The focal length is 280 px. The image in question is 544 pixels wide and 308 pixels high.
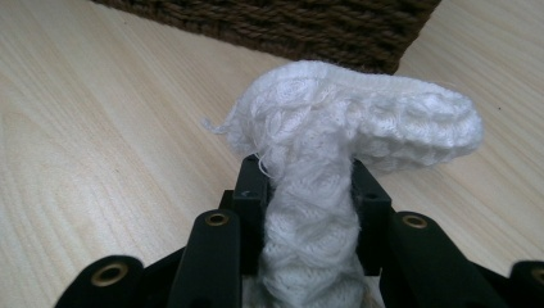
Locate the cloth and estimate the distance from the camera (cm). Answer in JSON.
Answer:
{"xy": [358, 121], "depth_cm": 8.5}

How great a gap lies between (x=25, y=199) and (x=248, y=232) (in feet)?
0.38

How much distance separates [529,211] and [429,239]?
0.13m

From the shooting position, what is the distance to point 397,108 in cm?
8.8

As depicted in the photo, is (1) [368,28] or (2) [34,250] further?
(1) [368,28]

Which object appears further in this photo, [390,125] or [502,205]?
[502,205]

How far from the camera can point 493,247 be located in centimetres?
13.5

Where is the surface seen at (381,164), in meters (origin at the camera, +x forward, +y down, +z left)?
(0.104, 0.004, -0.041)

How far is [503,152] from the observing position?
6.22 inches

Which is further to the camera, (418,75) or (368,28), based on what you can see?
(418,75)

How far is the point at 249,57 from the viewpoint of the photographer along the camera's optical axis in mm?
169

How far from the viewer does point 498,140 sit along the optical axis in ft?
0.53

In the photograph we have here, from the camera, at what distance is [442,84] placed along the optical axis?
0.17 meters

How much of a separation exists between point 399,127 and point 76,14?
0.19 m

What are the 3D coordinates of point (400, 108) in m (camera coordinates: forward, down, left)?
(0.089, -0.015, -0.041)

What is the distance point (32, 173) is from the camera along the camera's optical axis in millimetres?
129

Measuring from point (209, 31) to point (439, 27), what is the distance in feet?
0.52

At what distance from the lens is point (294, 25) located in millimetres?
152
